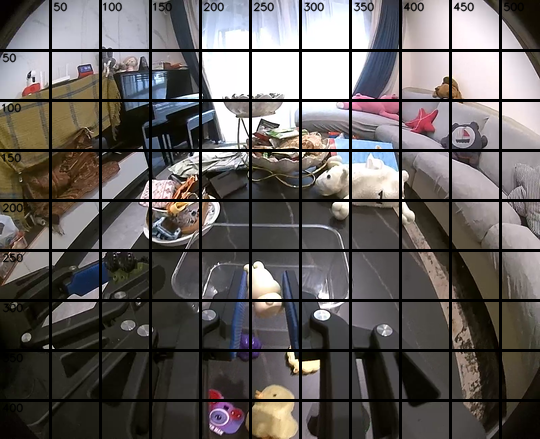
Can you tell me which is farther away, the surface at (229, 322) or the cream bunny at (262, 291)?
the cream bunny at (262, 291)
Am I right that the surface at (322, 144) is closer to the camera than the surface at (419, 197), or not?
yes
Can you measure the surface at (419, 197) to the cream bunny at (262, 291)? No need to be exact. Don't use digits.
fifty-six inches
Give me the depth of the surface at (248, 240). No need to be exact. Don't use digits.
fourteen inches
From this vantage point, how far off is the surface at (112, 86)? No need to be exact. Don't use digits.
forty-three inches
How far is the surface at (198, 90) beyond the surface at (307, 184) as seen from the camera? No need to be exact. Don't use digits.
sixty-six inches
